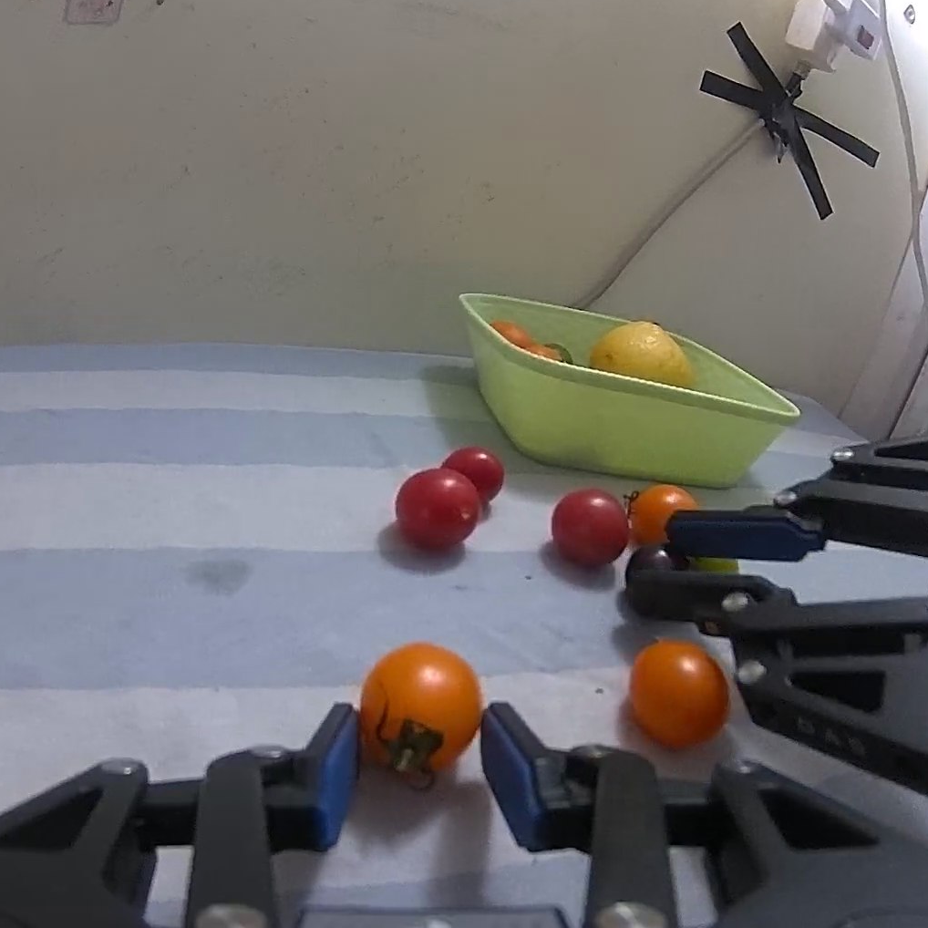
<question>To swap the places of the orange tomato near (420, 706) and the striped worktop near (51, 574), which way in the image must the striped worktop near (51, 574) move, right or left?</question>
<answer>Right</answer>
<question>With image x growing to the right, if the target is the striped worktop near (51, 574) and the gripper is at the orange tomato near (420, 706), is the error (target x minus gripper x) positive or negative?</question>
<answer>Negative</answer>
